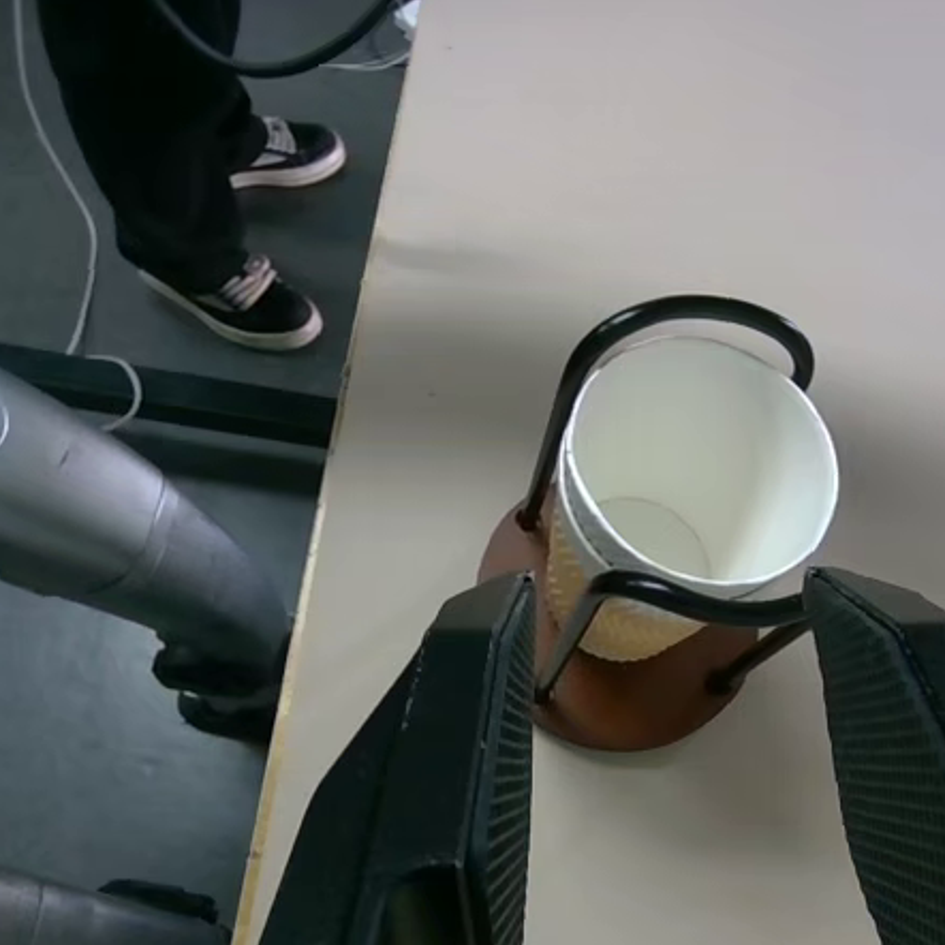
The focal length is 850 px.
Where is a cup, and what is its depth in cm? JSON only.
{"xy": [700, 467], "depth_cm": 26.9}
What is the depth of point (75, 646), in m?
0.985
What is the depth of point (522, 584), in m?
0.096
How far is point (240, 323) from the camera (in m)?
1.170
